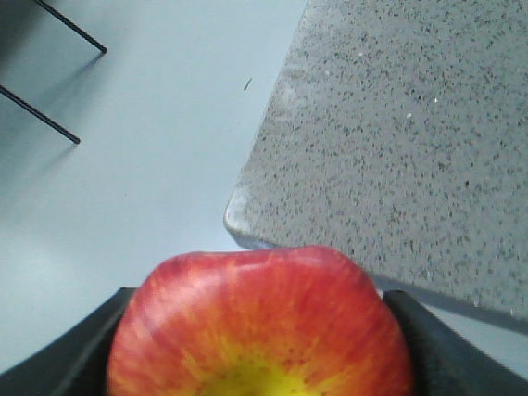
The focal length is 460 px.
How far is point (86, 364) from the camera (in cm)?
8.1
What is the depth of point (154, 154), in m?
1.388
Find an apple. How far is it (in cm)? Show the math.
Location: (275, 347)
Edges: (112, 345), (405, 345)
Span in pixels = 405 − 112 = 293 px
True span ≈ 5.8 cm
Distance from the camera = focal length × true span / span in pixels = 460 × 5.8 / 293 = 9.1 cm
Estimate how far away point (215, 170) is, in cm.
133.3
